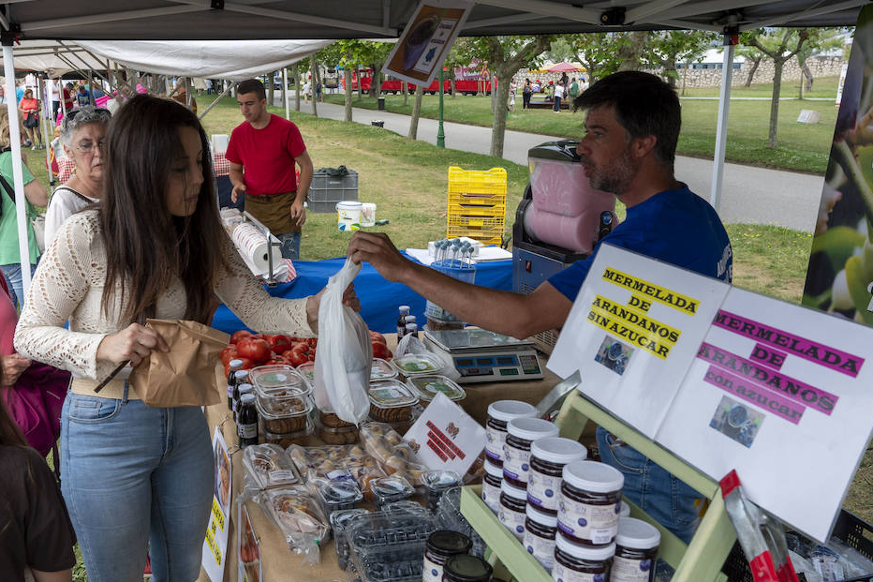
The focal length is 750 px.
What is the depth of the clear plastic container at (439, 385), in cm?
332.4
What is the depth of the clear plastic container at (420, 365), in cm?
360.9
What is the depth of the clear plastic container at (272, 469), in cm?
268.8
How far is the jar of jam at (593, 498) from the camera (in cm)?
110.3
